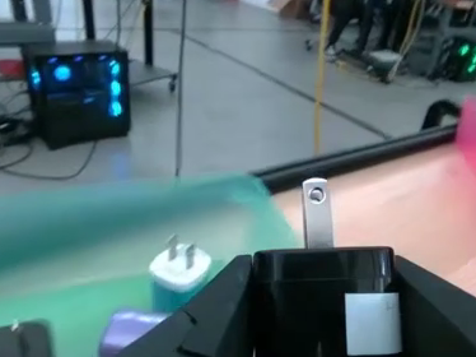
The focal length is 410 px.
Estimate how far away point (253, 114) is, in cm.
289.9
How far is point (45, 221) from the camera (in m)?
0.25
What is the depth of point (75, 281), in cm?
26.8
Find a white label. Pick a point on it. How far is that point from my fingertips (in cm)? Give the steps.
Where the fingertips would meet: pixel (317, 270), depth ~ 11.0 cm
White label: pixel (371, 309), depth ~ 8.7 cm
Forward = object depth - fingertip depth = 8.7 - 11.0 = -2.3 cm
Right of the fingertips ~ 0.9 cm
Down from the fingertips ~ 0.4 cm
Distance = sqrt(forward**2 + right**2 + down**2) = sqrt((-2.3)**2 + 0.9**2 + 0.4**2) = 2.5 cm
